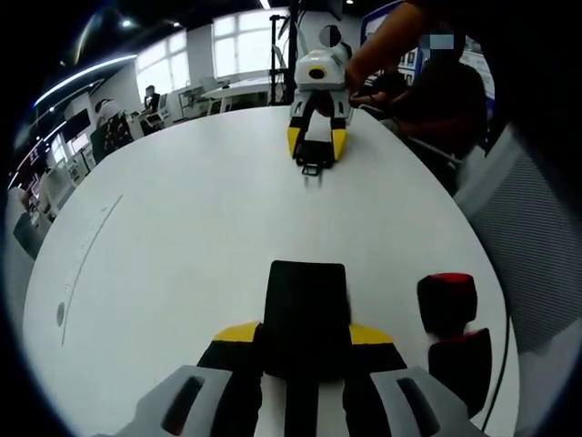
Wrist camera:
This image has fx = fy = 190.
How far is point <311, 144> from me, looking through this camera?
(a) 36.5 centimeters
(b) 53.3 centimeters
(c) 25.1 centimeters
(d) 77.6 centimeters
(c) 25.1 centimeters
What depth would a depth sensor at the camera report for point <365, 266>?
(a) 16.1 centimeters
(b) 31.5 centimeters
(a) 16.1 centimeters
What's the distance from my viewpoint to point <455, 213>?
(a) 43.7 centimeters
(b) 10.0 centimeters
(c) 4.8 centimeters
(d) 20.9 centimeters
(d) 20.9 centimeters
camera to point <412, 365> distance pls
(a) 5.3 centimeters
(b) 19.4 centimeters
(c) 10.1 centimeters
(c) 10.1 centimeters
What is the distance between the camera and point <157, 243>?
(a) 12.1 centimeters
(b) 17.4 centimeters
(b) 17.4 centimeters
